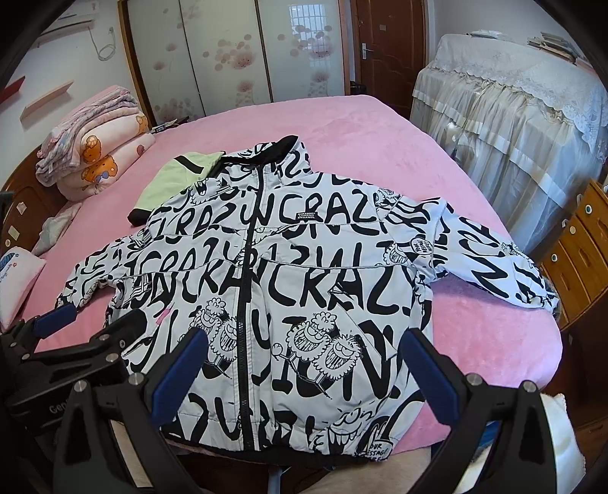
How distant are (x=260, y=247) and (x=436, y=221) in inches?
14.19

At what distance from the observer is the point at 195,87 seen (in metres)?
1.647

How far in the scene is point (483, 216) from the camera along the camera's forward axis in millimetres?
434

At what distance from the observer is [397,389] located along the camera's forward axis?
249mm

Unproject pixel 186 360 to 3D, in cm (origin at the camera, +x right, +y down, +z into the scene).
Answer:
(-5.1, 4.2, 8.6)

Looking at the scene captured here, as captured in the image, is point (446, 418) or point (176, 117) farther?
point (176, 117)

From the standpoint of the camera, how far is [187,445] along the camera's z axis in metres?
0.231

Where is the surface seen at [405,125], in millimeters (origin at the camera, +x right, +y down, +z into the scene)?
(429, -576, 800)

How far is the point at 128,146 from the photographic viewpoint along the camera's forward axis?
980 millimetres

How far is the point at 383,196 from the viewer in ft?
1.600

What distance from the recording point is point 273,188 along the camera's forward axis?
55.7cm

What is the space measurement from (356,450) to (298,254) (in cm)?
33.0

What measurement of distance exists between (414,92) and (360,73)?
1049 millimetres

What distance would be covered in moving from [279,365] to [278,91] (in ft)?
7.604

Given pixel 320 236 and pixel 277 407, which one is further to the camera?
pixel 320 236

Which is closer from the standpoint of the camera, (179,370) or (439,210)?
(179,370)

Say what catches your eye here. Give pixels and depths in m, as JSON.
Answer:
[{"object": "jacket", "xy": [288, 274], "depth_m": 0.391}]

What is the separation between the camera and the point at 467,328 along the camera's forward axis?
287mm
